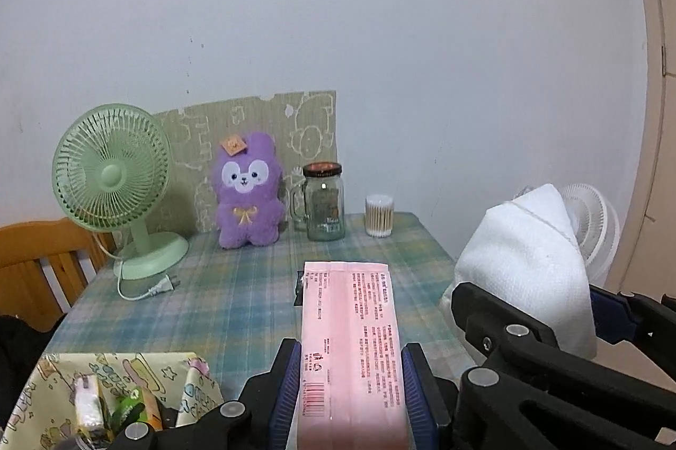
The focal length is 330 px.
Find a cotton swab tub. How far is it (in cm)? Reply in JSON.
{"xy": [380, 215], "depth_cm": 61.5}
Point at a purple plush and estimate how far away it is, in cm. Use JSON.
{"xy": [247, 199], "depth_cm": 57.2}
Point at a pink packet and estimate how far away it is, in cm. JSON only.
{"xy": [352, 361], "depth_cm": 11.7}
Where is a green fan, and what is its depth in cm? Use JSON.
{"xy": [115, 181], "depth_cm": 39.6}
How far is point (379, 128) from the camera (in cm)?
64.7
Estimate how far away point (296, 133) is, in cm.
62.4
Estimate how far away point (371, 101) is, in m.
0.616
